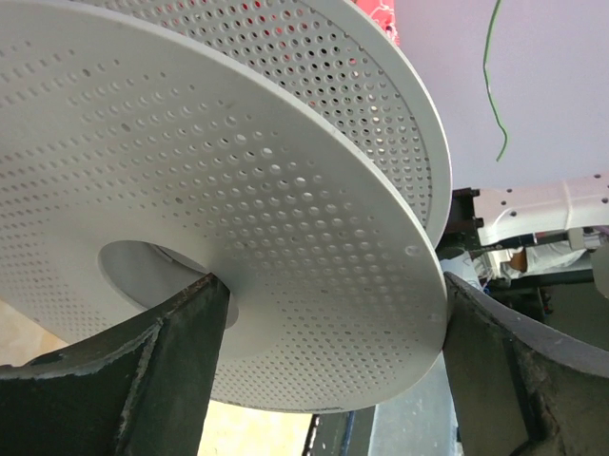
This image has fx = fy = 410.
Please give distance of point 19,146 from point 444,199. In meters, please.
Just about 0.146m.

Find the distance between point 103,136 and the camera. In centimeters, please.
10.3cm or so.

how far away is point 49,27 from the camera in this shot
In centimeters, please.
Around 8.5cm.

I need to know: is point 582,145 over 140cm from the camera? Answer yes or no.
No

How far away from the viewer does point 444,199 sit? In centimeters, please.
About 16.9cm from the camera.

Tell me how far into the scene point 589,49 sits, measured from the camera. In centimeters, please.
Roughly 65.5cm from the viewpoint.

